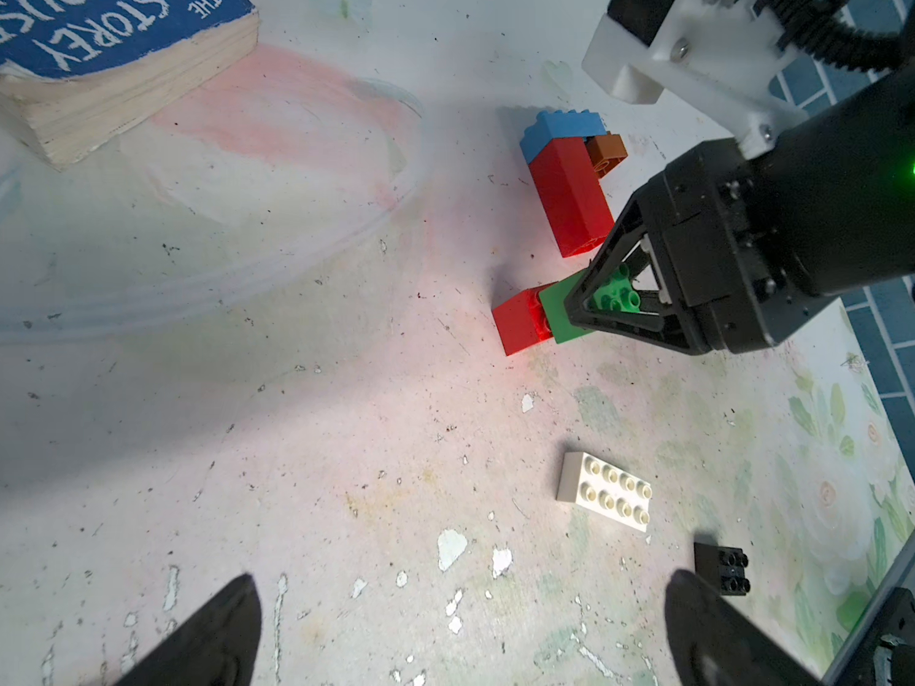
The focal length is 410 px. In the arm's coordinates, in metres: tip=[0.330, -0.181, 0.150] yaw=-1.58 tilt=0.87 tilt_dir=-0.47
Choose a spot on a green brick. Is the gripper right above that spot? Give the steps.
Green brick: at (559, 318)
Going straight down, the gripper lands at: (338, 520)
Error right in the image ≈ 0.107 m
Error up in the image ≈ 0.101 m
Image right, in the arm's axes = (cos(yaw), sin(yaw)) = (cos(-1.58), sin(-1.58)) = (-0.009, -1.000)
Image up, in the arm's axes = (-sin(yaw), cos(yaw)) = (1.000, -0.009)
Move = error right * image right + error up * image up = 0.107 * (-0.009, -1.000) + 0.101 * (1.000, -0.009) = (0.100, -0.108) m
Target = tip + move = (0.330, -0.181) + (0.100, -0.108) = (0.430, -0.289) m
Length of the move = sqrt(0.100^2 + (-0.108)^2) = 0.147 m
Lined up (within 0.02 m)? 0.147 >= 0.02, so no
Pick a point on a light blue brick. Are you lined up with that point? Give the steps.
Light blue brick: at (565, 128)
Going straight down, the gripper lands at: (338, 520)
Error right in the image ≈ 0.142 m
Error up in the image ≈ 0.255 m
Image right, in the arm's axes = (cos(yaw), sin(yaw)) = (cos(-1.58), sin(-1.58)) = (-0.009, -1.000)
Image up, in the arm's axes = (-sin(yaw), cos(yaw)) = (1.000, -0.009)
Move = error right * image right + error up * image up = 0.142 * (-0.009, -1.000) + 0.255 * (1.000, -0.009) = (0.254, -0.144) m
Target = tip + move = (0.330, -0.181) + (0.254, -0.144) = (0.584, -0.325) m
Length of the move = sqrt(0.254^2 + (-0.144)^2) = 0.292 m
Lined up (within 0.02 m)? 0.292 >= 0.02, so no
